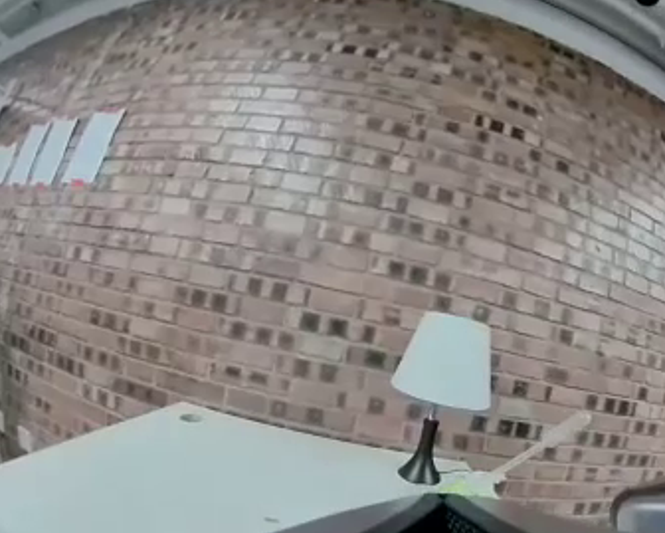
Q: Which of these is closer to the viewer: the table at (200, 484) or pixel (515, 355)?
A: the table at (200, 484)
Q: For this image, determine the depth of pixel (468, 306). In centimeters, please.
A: 72.9 centimeters
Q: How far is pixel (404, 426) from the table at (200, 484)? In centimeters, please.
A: 49.7 centimeters
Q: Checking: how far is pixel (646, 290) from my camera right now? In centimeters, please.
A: 63.6 centimeters
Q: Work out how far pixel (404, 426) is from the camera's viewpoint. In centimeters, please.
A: 68.2 centimeters
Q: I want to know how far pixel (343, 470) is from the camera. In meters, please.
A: 0.526 meters
